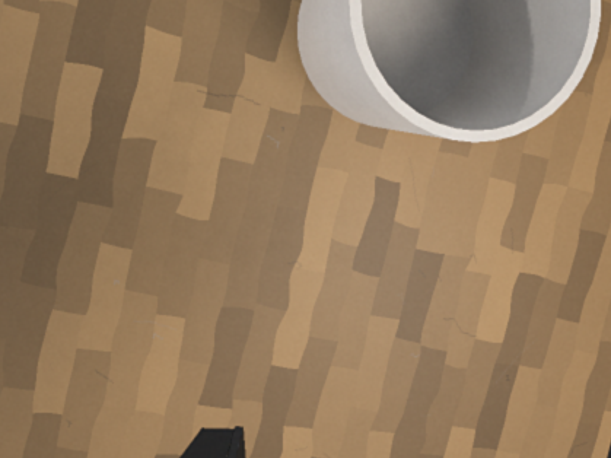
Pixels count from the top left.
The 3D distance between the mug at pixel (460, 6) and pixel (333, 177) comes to 8 centimeters.
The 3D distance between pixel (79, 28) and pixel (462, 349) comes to 19 centimeters.
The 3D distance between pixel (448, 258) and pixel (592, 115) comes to 8 centimeters.
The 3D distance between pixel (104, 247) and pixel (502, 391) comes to 17 centimeters.
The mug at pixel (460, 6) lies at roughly 27 centimeters from the camera.
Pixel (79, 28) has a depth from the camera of 25 centimeters.
